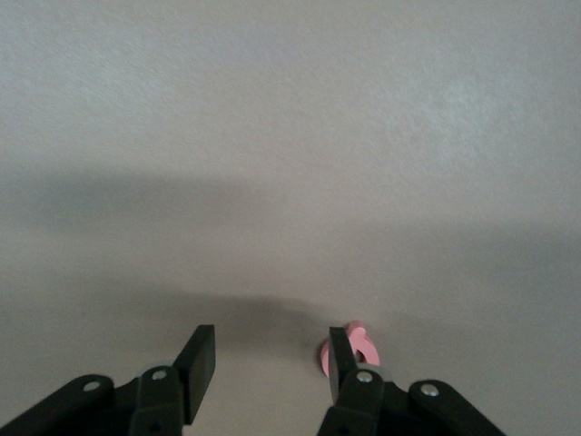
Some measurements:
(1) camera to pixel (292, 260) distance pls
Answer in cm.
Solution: Approx. 19.6 centimetres.
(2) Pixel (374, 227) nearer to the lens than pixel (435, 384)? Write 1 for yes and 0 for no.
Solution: 0
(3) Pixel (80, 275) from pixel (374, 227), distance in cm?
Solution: Approx. 16.8 centimetres.
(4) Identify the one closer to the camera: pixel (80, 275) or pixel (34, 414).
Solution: Pixel (34, 414).
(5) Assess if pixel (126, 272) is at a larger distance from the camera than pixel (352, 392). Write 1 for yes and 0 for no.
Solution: 1
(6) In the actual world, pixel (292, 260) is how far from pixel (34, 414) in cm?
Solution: Approx. 12.7 centimetres.
